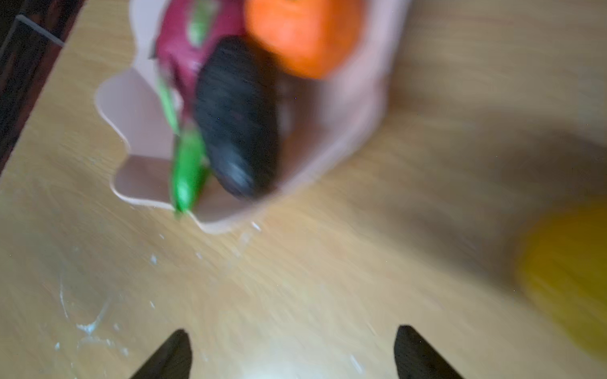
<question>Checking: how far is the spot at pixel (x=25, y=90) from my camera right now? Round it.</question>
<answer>The depth at the spot at pixel (x=25, y=90) is 0.43m.</answer>
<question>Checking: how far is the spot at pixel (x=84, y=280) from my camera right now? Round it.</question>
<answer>The depth at the spot at pixel (x=84, y=280) is 0.27m.</answer>
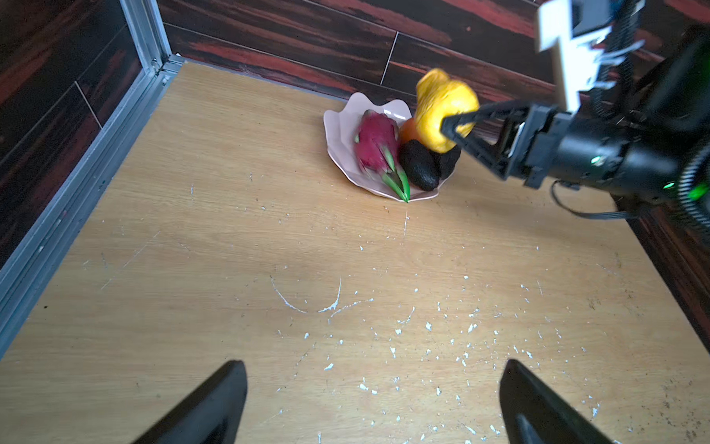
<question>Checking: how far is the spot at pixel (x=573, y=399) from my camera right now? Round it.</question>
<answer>The depth at the spot at pixel (x=573, y=399) is 0.39m.</answer>
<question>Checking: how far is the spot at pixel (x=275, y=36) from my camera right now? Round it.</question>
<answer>The depth at the spot at pixel (x=275, y=36) is 0.52m.</answer>
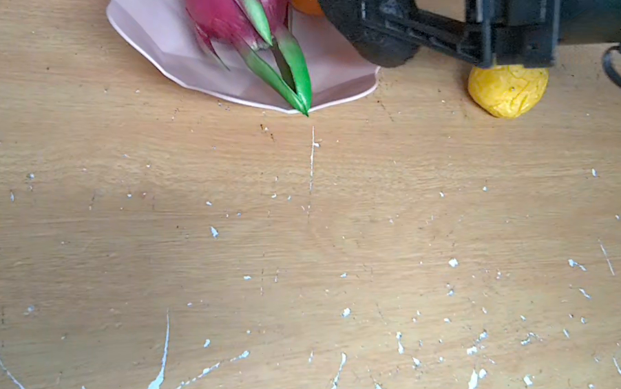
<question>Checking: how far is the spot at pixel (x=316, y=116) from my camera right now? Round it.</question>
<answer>The depth at the spot at pixel (x=316, y=116) is 0.40m.</answer>
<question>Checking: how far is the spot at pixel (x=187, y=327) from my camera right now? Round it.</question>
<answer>The depth at the spot at pixel (x=187, y=327) is 0.29m.</answer>
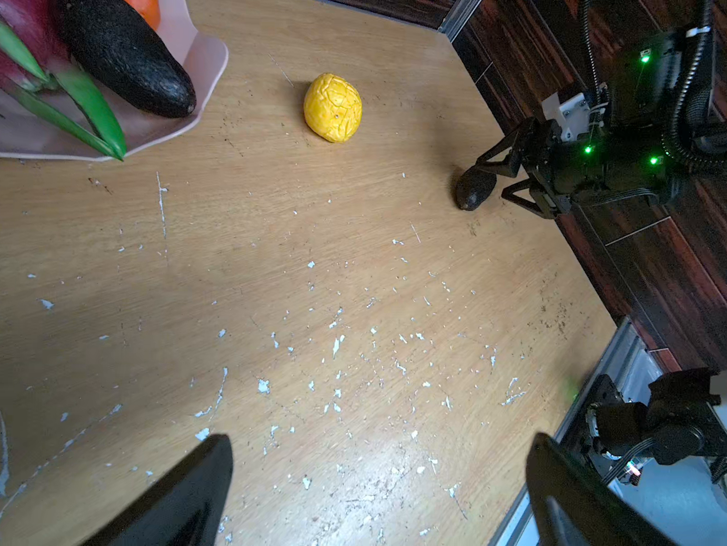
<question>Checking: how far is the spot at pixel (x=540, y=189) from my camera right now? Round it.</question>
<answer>The depth at the spot at pixel (x=540, y=189) is 0.36m.</answer>
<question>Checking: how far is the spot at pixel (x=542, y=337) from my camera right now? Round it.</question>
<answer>The depth at the spot at pixel (x=542, y=337) is 0.47m.</answer>
